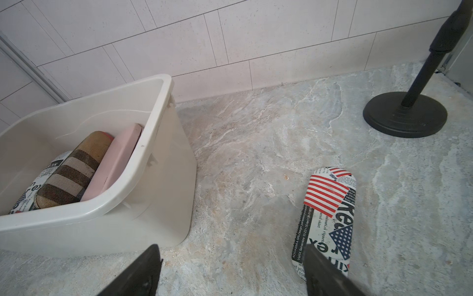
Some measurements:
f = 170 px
> I need to center on the pink case near [115, 159]. Shift left or right?
Compared with the jaws, the pink case near [115, 159] is off to the left.
> Which direction, left or right, aligns the end effector with the flag-print case near [326, 222]?
In the photo, the flag-print case near [326, 222] is found to the right of the gripper.
> What's the approach distance from the fingertips to the flag-print case near [326, 222]?
Along where the gripper points, the separation between its tips and the flag-print case near [326, 222] is 92 mm.
> How far ahead, along the approach direction, is the pink case near [115, 159] from the gripper fingers?
Looking down the gripper's axis, the fingertips are behind the pink case near [115, 159] by 153 mm.
